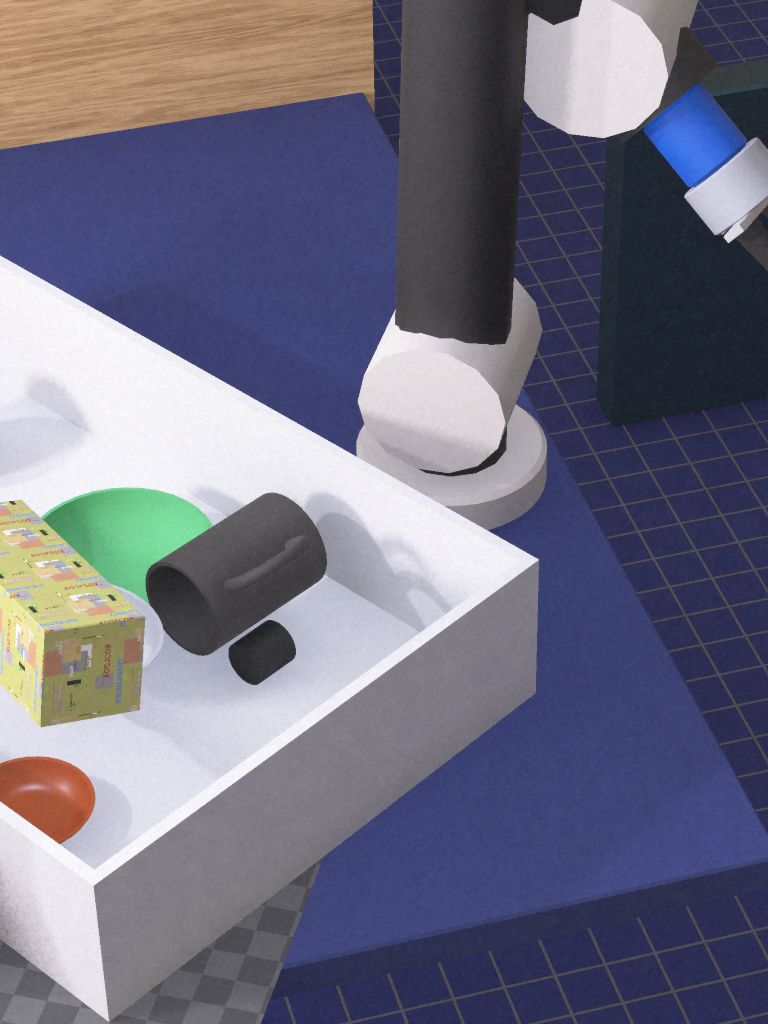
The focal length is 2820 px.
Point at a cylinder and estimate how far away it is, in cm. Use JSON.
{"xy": [262, 652], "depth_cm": 193.7}
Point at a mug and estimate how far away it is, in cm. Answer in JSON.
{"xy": [236, 573], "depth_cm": 191.2}
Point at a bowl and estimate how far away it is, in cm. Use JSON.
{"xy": [47, 794], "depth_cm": 186.8}
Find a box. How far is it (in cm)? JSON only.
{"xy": [63, 627], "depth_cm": 173.4}
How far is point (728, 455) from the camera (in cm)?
327.3
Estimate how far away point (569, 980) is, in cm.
265.1
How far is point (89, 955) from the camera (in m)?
1.697
